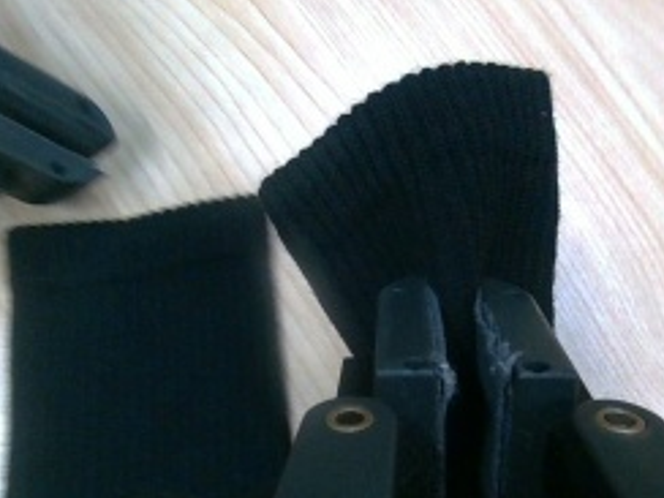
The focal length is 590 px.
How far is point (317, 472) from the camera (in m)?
0.061
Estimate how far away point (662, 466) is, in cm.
6.1
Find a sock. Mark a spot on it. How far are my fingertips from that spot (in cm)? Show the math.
Where the fingertips would meet: at (437, 336), depth ≈ 11.2 cm
Sock: at (148, 409), depth ≈ 15.9 cm
Ahead = object depth - fingertip depth = 15.9 - 11.2 = 4.7 cm
Right of the fingertips ≈ -7.4 cm
Down from the fingertips ≈ 2.3 cm
Distance = sqrt(ahead^2 + right^2 + down^2) = sqrt(4.7^2 + (-7.4)^2 + 2.3^2) = 9.1 cm
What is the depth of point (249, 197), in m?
0.182
